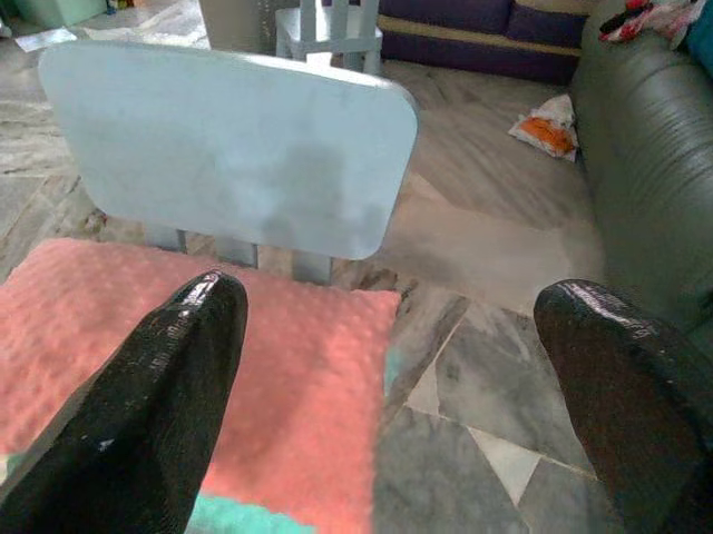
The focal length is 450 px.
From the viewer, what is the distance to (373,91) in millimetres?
408

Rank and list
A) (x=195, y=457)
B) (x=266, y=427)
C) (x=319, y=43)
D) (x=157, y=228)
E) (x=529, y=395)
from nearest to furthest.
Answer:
(x=195, y=457)
(x=266, y=427)
(x=157, y=228)
(x=529, y=395)
(x=319, y=43)

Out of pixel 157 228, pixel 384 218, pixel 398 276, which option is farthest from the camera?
pixel 398 276

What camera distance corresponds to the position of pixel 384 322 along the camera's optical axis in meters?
0.478

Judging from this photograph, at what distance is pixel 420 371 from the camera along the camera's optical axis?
96.8cm

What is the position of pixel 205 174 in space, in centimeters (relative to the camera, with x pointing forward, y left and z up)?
(48.4, 15.9, 9.5)

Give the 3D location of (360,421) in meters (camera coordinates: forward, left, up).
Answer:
(0.404, -0.005, -0.140)

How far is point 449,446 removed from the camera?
0.866 metres

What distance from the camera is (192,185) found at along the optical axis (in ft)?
1.619

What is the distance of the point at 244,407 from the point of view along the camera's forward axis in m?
0.394

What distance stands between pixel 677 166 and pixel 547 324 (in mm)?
954

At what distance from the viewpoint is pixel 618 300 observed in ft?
0.276

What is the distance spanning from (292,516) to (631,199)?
0.975 meters

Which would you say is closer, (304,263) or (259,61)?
(259,61)

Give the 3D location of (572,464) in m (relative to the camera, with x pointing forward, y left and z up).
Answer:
(0.855, -0.410, -0.379)

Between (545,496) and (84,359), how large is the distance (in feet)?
2.584

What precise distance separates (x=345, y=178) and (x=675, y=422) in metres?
0.412

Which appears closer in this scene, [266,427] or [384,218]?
[266,427]

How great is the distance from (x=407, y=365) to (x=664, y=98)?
0.792 meters

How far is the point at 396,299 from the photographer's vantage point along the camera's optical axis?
0.511 metres

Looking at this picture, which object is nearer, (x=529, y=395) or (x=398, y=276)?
(x=529, y=395)

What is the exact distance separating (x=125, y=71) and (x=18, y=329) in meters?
0.271

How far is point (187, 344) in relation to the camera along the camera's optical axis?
0.231ft
